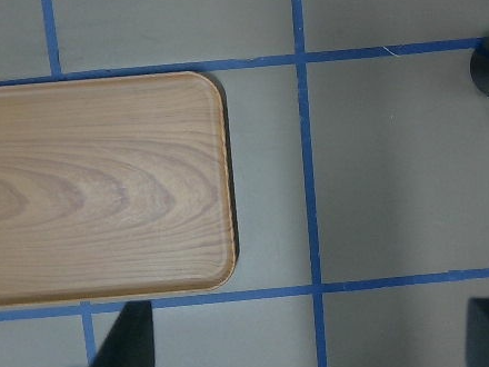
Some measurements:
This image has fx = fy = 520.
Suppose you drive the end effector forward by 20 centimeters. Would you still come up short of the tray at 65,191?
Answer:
yes
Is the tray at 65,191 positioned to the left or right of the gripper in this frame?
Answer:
left
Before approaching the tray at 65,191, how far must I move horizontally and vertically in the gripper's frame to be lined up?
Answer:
left 22.0 centimeters; down 4.9 centimeters
